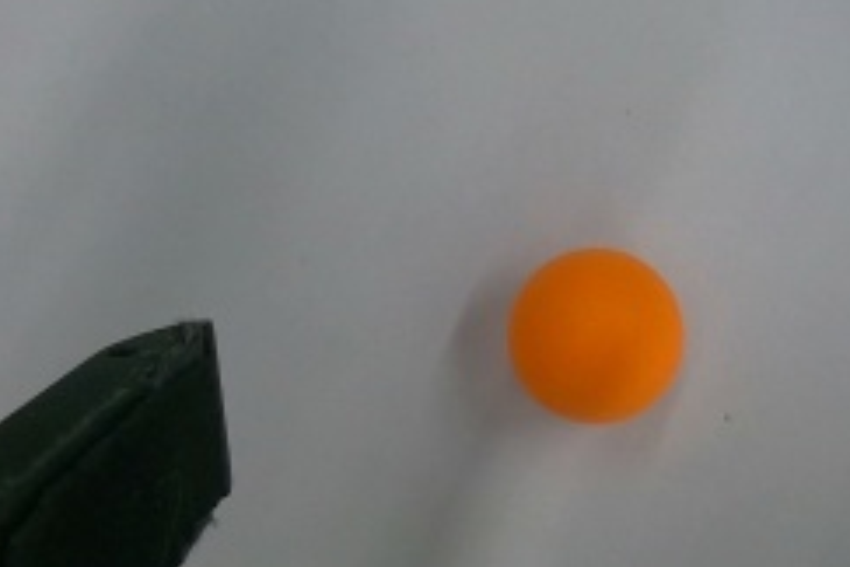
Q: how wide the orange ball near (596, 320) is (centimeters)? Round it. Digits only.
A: 4
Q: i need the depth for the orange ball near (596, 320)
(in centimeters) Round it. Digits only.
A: 16
